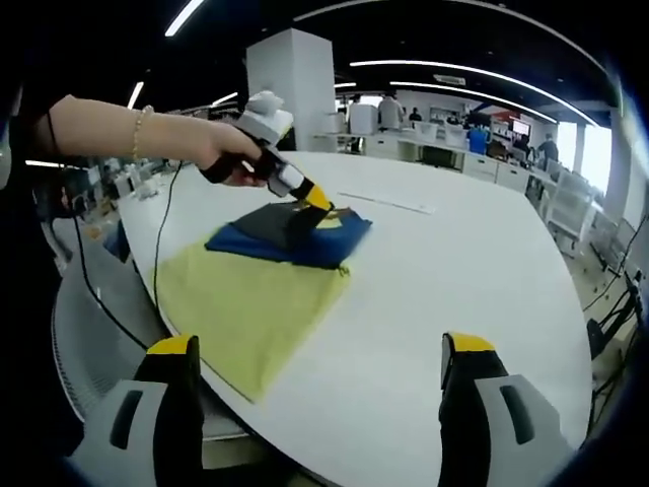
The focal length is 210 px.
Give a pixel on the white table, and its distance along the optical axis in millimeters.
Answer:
[477,274], 306 millimeters

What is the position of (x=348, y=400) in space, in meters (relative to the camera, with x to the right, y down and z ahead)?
(0.028, 0.159, 0.176)

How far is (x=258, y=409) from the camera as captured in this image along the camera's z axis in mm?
167

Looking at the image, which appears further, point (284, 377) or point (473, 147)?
point (473, 147)

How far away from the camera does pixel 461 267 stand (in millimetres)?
328

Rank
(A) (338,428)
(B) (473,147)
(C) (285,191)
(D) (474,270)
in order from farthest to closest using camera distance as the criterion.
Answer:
(B) (473,147), (D) (474,270), (C) (285,191), (A) (338,428)

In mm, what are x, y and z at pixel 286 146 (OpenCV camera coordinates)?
(-476, -1374, 2776)

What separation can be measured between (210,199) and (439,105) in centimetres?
674.5

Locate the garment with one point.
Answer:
(289,238)

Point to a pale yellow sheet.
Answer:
(254, 305)

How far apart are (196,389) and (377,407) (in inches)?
7.23

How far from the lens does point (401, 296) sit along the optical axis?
0.957 feet

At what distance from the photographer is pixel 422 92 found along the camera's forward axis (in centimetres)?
467.9

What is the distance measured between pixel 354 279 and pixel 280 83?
3.27 meters

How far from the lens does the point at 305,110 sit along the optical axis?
8.780 ft

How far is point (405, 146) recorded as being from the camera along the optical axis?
2332 mm

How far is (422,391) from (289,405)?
0.14 meters

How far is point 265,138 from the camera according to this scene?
9.83 inches

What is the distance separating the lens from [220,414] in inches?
6.26

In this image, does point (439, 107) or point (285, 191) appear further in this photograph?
point (439, 107)
